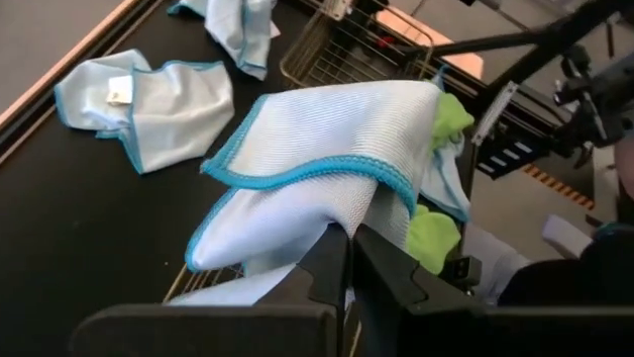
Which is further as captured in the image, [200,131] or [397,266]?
[200,131]

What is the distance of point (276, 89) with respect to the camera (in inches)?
25.33

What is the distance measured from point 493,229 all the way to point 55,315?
1886 mm

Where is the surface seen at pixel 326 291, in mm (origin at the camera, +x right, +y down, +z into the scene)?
(2, 22, 62)

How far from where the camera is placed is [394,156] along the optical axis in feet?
0.35

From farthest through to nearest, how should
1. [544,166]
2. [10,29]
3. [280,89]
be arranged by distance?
[544,166]
[10,29]
[280,89]

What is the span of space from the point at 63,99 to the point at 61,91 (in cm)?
1.4

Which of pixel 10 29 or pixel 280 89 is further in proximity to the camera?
pixel 10 29

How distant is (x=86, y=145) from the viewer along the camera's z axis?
0.49m

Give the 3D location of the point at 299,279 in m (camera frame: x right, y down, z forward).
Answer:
(-0.004, 0.021, 0.067)

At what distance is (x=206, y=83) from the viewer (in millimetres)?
582

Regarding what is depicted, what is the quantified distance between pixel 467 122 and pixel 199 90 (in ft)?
1.73

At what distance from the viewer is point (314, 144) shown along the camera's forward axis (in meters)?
0.12

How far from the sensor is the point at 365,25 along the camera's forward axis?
0.74 metres

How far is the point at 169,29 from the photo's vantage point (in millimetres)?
619

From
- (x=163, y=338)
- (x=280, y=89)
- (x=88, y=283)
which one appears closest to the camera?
(x=163, y=338)

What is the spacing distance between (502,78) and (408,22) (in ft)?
0.82

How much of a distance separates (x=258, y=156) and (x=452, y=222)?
1.877 feet

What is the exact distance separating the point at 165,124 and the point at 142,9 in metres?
0.27

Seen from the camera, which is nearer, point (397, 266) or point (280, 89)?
point (397, 266)

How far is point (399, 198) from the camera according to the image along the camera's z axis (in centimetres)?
11.2

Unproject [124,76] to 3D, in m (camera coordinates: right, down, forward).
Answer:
(-0.310, -0.165, 0.526)

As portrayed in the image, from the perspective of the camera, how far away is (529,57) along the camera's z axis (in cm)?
65.8
